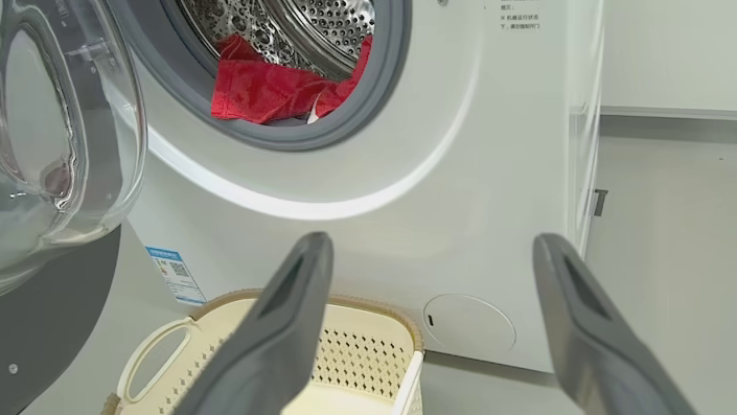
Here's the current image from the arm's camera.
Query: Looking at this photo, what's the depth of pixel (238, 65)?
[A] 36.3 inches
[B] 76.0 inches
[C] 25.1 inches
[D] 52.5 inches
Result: C
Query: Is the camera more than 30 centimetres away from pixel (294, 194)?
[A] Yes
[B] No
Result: A
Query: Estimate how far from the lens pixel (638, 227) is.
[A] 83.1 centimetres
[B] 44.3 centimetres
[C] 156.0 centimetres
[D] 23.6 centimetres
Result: A
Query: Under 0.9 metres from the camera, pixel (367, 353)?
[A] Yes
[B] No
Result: A
